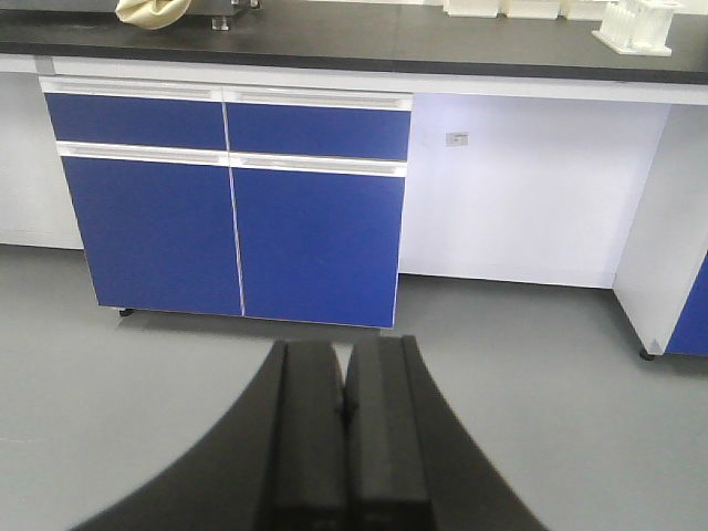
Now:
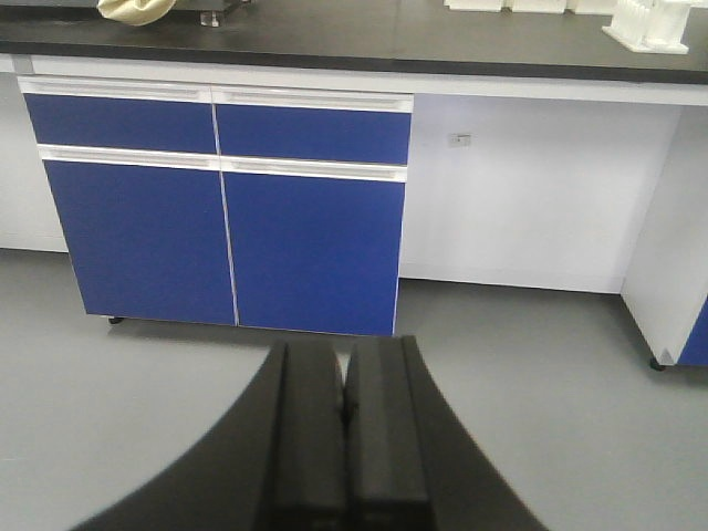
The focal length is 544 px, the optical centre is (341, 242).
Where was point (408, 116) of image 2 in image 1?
[408, 114]
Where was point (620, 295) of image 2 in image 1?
[611, 290]
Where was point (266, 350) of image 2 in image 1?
[271, 340]
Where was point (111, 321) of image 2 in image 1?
[121, 313]
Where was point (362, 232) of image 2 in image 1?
[364, 226]
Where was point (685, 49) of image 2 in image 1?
[668, 51]
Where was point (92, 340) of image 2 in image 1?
[104, 330]
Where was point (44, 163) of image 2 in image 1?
[62, 159]
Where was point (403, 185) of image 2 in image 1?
[403, 179]
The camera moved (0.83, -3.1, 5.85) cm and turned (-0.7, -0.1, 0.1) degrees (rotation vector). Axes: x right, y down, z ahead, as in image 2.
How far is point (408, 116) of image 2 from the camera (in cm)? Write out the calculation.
Match in image 1: (408, 114)
Lens distortion: small
Without the rotation = (408, 114) rotated by (0.7, 0.1, -0.1) degrees = (409, 107)
Disparity in y = 107 - 116 = -9 px, too small to triangulate
Depth by eye ≈ 104.7 cm
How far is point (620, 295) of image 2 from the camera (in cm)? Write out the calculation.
Match in image 1: (611, 290)
Lens distortion: small
Without the rotation = (611, 290) rotated by (0.7, 0.1, -0.1) degrees = (612, 283)
Disparity in y = 283 - 295 = -12 px
Pixels from centre = 283 - 242 = 41 px
Depth = (focal length · move down - pixels from centre · move ahead) / disparity = (544 · (-3.1) - 41 · 5.85) / (-12) = (-1686.4 - 239.85) / (-12) = -1926.25 / (-12) = 160.5 cm
